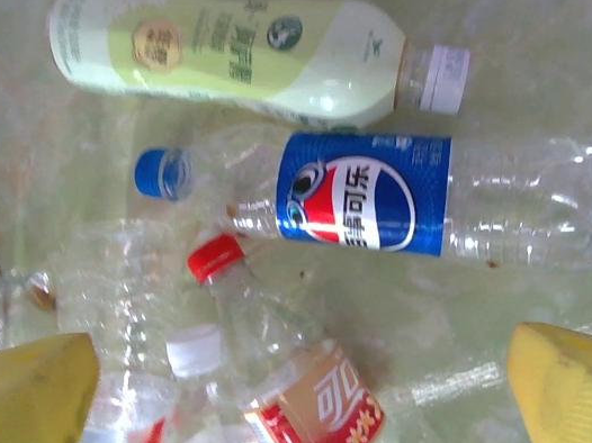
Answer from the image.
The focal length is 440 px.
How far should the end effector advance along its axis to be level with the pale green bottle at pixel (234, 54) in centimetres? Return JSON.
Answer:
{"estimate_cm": 14.1}
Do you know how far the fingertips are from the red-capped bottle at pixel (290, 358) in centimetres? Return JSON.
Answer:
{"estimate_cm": 14.4}
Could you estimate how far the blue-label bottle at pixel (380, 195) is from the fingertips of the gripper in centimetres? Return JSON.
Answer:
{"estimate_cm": 11.0}
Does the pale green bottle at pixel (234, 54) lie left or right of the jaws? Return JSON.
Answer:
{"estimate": "left"}
